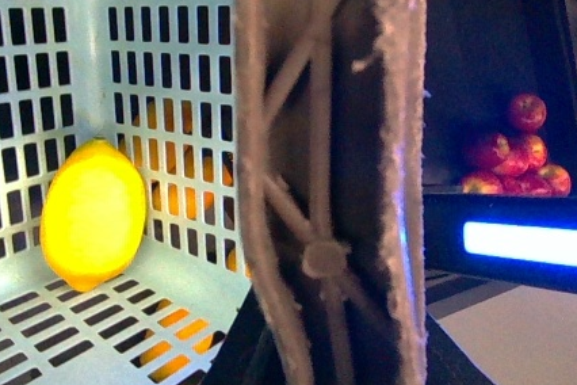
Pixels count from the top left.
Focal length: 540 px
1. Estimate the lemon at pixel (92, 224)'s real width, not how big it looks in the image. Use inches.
2.5 in wide.
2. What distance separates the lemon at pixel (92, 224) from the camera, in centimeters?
That's 32.2 cm.
